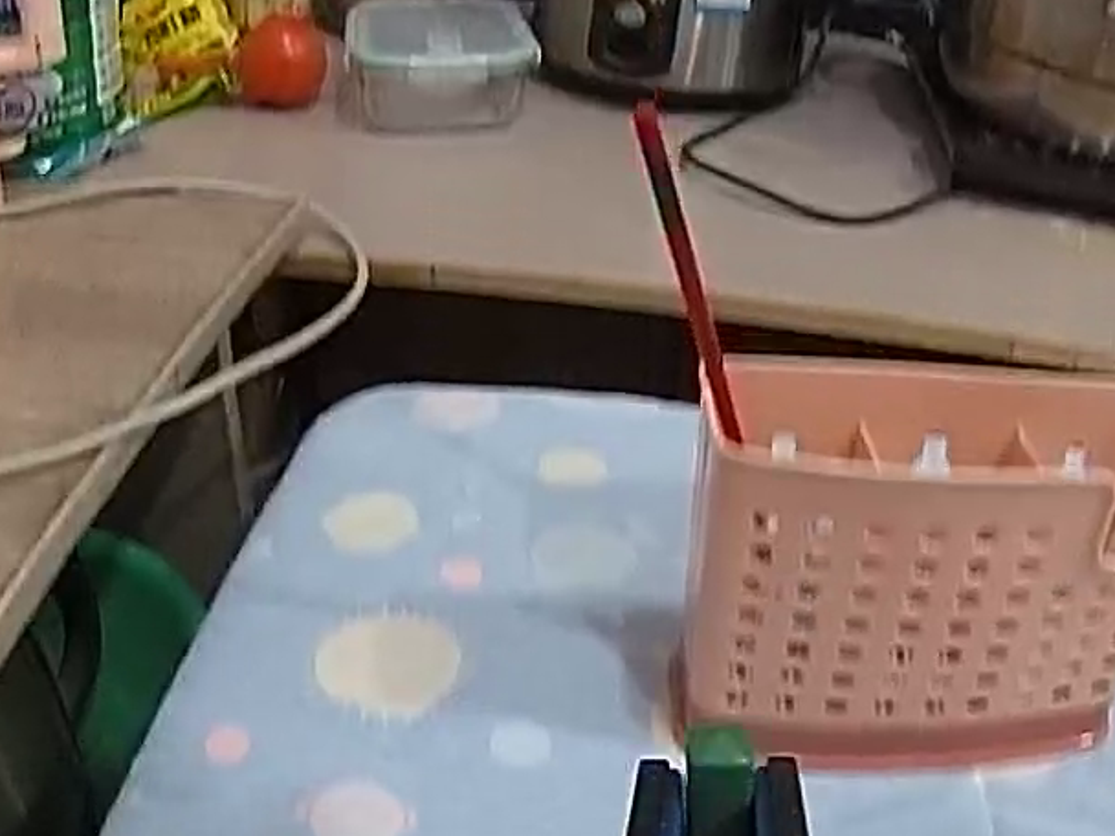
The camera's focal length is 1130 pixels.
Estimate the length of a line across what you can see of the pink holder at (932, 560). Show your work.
Actual span ≈ 15.8 cm
Edges: (922, 765), (944, 366)
Span in the image = sqrt((944 - 922)^2 + (765 - 366)^2) = 400 px
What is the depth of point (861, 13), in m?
1.160
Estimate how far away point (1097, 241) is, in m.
0.833
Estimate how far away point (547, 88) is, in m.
0.931
